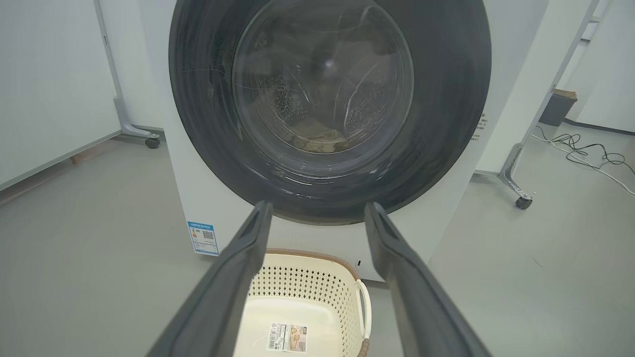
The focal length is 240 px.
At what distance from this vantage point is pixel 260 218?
0.094m

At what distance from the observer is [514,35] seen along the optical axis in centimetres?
32.2

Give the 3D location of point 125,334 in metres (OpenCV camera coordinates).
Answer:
(-0.398, 0.340, 0.483)

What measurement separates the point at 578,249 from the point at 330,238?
3.123 ft

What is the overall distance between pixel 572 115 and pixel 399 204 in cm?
326.1

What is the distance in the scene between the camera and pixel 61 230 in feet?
2.309

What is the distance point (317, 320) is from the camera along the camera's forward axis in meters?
0.531

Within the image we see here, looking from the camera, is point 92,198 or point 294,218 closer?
point 294,218

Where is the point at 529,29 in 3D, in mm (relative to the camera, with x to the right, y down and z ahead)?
(293, -196, 315)

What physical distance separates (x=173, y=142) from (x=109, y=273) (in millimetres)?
425

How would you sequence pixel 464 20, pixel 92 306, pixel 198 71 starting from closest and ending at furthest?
pixel 464 20 → pixel 198 71 → pixel 92 306

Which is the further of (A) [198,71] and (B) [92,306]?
(B) [92,306]

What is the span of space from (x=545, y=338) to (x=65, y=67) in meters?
1.745

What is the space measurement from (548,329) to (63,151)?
1703 mm

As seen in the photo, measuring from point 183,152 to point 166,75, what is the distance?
0.148m

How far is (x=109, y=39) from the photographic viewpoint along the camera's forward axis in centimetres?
101.2

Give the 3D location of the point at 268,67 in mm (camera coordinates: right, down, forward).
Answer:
(-81, -179, 412)

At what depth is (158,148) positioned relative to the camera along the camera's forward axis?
120.5 centimetres

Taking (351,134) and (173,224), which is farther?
(173,224)

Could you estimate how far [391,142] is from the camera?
42.4cm

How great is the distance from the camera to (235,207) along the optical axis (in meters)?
0.535

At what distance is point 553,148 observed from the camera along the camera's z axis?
172.7 centimetres

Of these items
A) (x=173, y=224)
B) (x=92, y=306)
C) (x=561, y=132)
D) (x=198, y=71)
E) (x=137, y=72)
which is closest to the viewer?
(x=198, y=71)
